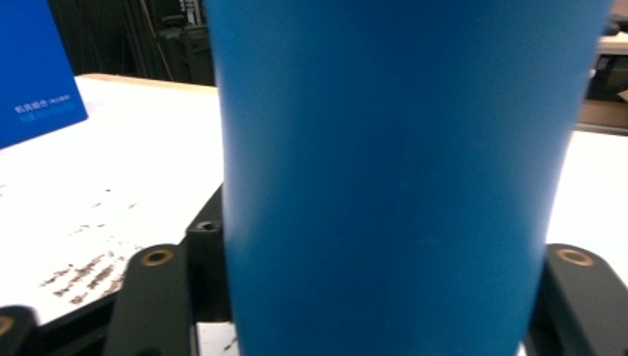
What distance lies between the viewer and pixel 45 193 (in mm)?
220

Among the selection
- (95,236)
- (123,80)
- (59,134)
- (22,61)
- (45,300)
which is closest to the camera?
(45,300)

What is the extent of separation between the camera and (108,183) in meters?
0.23

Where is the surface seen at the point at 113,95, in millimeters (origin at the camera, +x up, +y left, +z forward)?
(108, 264, 422)

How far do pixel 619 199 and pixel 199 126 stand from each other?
1.101 ft

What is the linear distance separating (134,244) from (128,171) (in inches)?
3.64

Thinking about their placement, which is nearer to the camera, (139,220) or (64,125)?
(139,220)

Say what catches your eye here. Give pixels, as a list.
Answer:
- bottle (385, 171)

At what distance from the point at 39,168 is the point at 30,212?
0.07 m

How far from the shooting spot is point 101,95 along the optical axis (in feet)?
1.39

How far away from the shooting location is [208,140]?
29.1 cm

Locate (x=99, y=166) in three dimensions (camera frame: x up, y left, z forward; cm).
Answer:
(0.8, 16.9, 25.2)

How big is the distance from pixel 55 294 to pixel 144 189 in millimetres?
89

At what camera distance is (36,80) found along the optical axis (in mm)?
295

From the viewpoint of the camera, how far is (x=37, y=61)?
29.3 centimetres

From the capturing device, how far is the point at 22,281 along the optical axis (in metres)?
0.15

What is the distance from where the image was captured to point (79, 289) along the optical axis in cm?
14.9

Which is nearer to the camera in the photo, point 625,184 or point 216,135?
point 625,184
